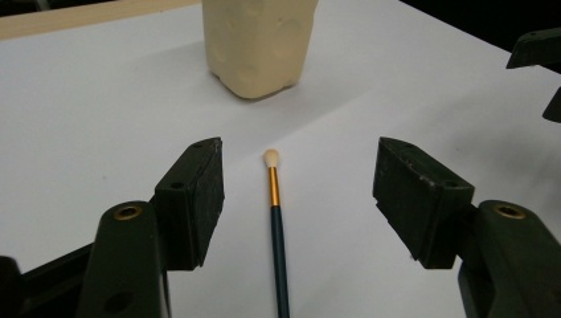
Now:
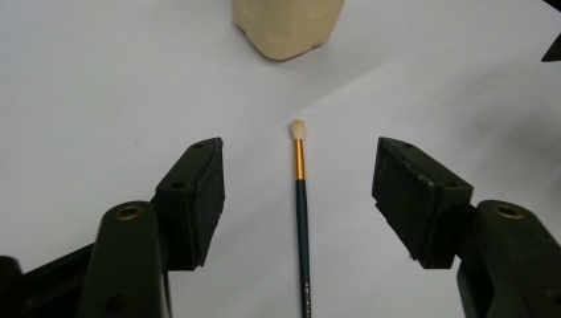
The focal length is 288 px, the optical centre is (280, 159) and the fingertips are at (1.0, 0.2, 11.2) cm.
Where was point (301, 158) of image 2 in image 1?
[275, 185]
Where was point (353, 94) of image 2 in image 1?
[327, 126]
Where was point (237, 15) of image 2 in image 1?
[211, 63]
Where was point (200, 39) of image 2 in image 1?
[176, 85]
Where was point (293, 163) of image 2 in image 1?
[267, 191]
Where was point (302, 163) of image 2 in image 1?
[276, 190]
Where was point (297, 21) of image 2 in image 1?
[263, 59]
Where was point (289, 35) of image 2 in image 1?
[258, 72]
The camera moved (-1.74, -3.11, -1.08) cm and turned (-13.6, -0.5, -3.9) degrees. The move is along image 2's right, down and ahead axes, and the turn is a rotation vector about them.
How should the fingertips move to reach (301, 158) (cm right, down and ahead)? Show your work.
Match in image 1: (275, 185)
Lens distortion: small
Corrected for the turn = (275, 185) rotated by (13.6, 0.5, 3.9) degrees = (278, 116)
Parallax in y = 116 − 158 = -42 px
Pixels from centre = 116 − 159 = -43 px
Depth = (focal length × move down − pixels from centre × move ahead) / parallax = (288 × (-3.11) − (-43) × (-1.08)) / (-42) = (-895.68 − 46.44) / (-42) = -942.12 / (-42) = 22.4 cm
Right of the camera = (x − centre x) × depth / focal length = (301 − 280) × 22.4 / 288 = 1.6 cm
Down from the camera = (y − centre y) × depth / focal length = (158 − 159) × 22.4 / 288 = -0.1 cm
Offset = (right, down, depth) − fingertips = (1.6, -0.1, 22.4) − (1.0, 0.2, 11.2) = (0.6, -0.3, 11.2) cm
Between the fingers? no
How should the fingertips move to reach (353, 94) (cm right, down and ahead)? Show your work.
Match in image 1: (327, 126)
Lens distortion: small
Corrected for the turn = (327, 126) rotated by (13.6, 0.5, 3.9) degrees = (337, 57)
Parallax in y = 57 − 94 = -37 px
Pixels from centre = 57 − 159 = -102 px
Depth = (focal length × move down − pixels from centre × move ahead) / parallax = (288 × (-3.11) − (-102) × (-1.08)) / (-37) = (-895.68 − 110.16) / (-37) = -1005.84 / (-37) = 27.2 cm
Right of the camera = (x − centre x) × depth / focal length = (353 − 280) × 27.2 / 288 = 6.9 cm
Down from the camera = (y − centre y) × depth / focal length = (94 − 159) × 27.2 / 288 = -6.1 cm
Offset = (right, down, depth) − fingertips = (6.9, -6.1, 27.2) − (1.0, 0.2, 11.2) = (5.9, -6.3, 16.0) cm
Between the fingers? no
